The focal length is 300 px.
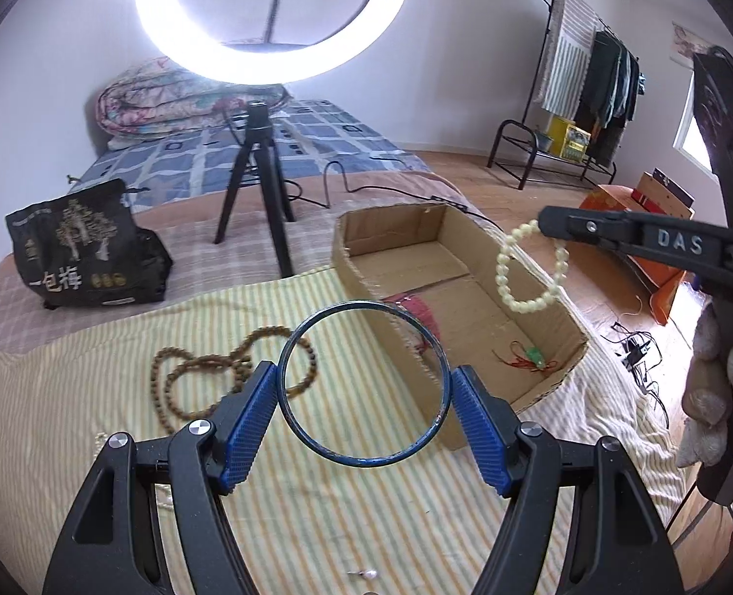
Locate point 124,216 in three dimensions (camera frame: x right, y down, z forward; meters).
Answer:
(-0.233, -0.076, 0.211)

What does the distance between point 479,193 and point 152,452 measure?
160.6 centimetres

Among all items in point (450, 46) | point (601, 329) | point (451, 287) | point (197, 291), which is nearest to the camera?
point (197, 291)

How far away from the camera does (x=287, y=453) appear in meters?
0.20

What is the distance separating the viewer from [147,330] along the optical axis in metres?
0.25

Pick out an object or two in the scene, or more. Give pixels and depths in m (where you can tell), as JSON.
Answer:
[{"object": "black printed bag", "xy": [89, 251]}, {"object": "striped bedcloth", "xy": [69, 373]}, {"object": "brown bead necklace", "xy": [206, 373]}, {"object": "dark blue bangle", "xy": [363, 454]}, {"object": "pale beaded bracelet", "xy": [528, 266]}, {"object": "cardboard box", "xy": [552, 368], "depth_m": 0.268}]

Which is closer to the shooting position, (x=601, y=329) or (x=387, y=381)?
(x=387, y=381)

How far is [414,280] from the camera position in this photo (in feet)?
1.14

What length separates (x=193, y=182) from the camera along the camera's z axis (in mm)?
517

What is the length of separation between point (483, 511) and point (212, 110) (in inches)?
46.58

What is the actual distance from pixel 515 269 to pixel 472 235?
75mm

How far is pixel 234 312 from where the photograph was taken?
287 millimetres

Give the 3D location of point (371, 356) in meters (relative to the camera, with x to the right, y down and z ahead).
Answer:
(0.005, 0.054, 0.275)

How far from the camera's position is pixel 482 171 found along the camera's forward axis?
1675mm

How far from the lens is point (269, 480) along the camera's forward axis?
0.18 metres

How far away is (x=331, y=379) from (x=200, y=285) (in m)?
0.19

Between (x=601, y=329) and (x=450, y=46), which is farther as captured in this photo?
(x=450, y=46)

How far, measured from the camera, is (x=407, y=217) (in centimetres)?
36.8
